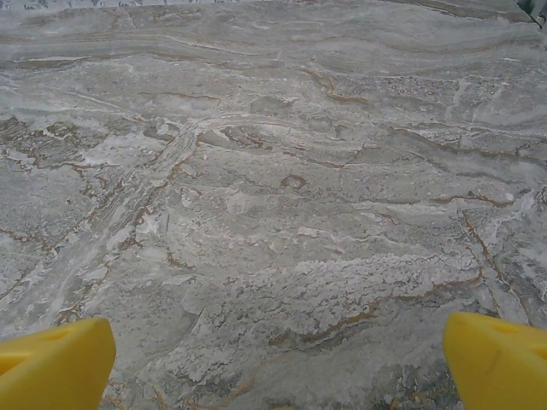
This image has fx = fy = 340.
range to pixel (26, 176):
21.3 centimeters
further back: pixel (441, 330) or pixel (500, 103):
pixel (500, 103)
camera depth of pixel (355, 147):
21.6 centimeters
